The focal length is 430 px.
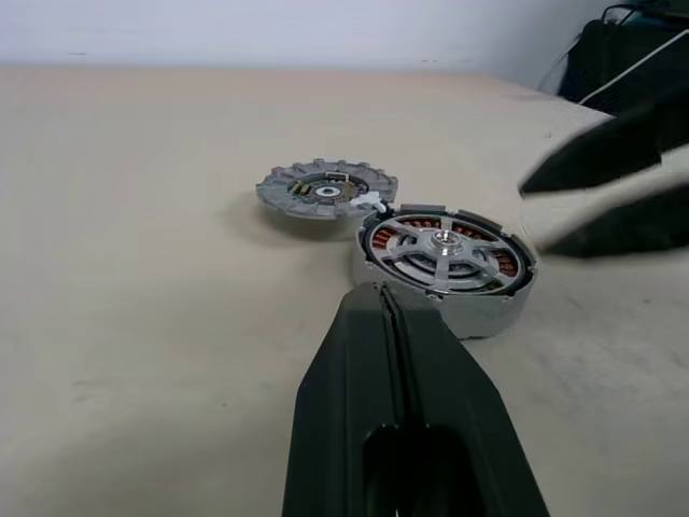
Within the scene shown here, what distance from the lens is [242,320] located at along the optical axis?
198mm

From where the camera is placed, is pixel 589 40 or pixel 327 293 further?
pixel 589 40

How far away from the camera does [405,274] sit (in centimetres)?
20.2

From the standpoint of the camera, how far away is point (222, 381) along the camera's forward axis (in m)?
0.167

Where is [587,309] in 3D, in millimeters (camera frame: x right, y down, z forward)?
(132, 26, 226)

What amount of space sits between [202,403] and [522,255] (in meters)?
0.167

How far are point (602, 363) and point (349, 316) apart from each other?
0.559ft

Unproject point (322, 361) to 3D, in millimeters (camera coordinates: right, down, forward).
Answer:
(-3, 17, 72)

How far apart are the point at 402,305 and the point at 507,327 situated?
0.491 feet

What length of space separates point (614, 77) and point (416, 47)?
38.5 cm

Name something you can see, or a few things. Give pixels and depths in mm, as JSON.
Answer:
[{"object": "lid", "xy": [324, 191], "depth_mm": 278}, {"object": "spoked rotor", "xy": [440, 243], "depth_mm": 225}, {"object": "motor housing", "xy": [445, 273], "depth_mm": 204}]

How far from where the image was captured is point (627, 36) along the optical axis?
79.5 cm

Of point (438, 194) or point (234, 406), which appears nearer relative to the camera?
point (234, 406)

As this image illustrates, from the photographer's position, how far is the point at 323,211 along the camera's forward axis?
0.242 m

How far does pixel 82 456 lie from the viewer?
138 millimetres

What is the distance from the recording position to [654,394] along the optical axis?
18.0 centimetres

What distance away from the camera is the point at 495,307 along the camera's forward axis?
0.612ft

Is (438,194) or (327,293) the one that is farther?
(438,194)
